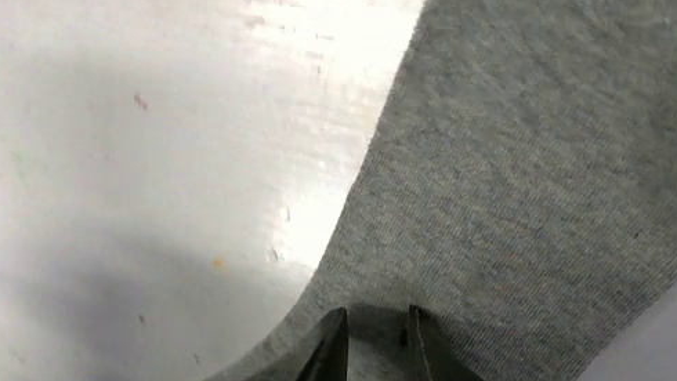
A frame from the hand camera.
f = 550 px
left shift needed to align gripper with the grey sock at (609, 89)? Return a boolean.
false
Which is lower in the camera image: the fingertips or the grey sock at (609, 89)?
the fingertips
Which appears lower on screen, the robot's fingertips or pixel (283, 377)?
pixel (283, 377)
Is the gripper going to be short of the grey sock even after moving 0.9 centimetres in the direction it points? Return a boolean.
true
